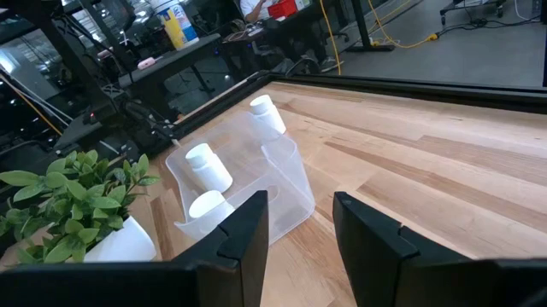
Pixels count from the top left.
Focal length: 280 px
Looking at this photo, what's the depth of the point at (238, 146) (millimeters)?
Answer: About 461 mm
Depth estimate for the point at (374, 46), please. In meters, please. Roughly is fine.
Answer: About 3.18 m
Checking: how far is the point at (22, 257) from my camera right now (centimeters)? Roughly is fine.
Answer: About 27 cm
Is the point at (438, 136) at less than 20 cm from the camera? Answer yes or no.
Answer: No
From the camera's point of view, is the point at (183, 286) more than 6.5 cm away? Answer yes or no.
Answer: No
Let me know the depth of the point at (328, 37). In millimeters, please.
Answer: About 3605 mm
